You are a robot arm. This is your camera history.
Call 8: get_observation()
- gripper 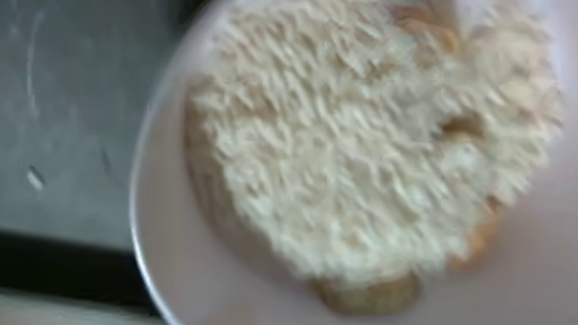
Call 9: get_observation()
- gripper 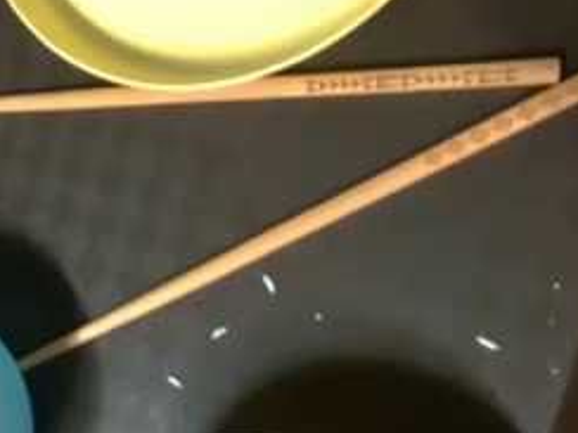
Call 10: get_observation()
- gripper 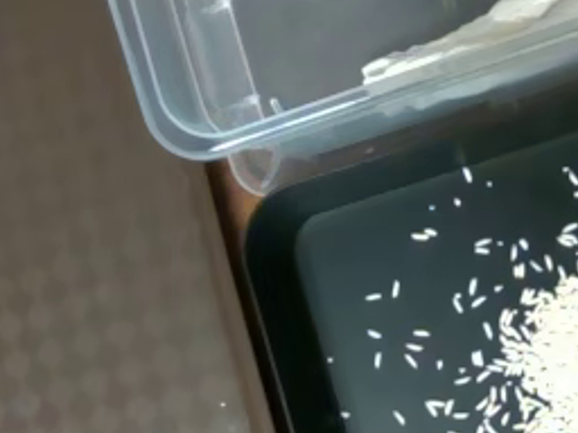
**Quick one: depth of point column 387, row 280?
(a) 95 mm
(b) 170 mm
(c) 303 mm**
c

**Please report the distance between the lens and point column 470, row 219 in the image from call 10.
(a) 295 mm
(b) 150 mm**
a

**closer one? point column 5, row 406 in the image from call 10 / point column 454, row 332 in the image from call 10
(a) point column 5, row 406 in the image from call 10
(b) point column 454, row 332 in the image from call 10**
b

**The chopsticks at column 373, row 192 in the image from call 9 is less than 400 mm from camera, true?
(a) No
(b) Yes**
b

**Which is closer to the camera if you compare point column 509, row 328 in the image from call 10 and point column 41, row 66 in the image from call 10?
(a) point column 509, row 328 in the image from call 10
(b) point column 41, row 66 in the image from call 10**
a

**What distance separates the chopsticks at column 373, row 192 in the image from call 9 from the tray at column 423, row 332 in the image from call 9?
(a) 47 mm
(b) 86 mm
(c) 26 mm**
a

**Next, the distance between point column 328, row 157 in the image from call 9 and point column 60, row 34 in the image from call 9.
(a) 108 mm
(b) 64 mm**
a

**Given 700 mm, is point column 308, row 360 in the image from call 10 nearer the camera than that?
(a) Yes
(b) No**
a

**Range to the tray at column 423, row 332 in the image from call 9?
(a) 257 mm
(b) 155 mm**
a

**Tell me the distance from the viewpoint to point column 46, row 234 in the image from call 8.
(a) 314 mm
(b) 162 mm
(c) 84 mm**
b

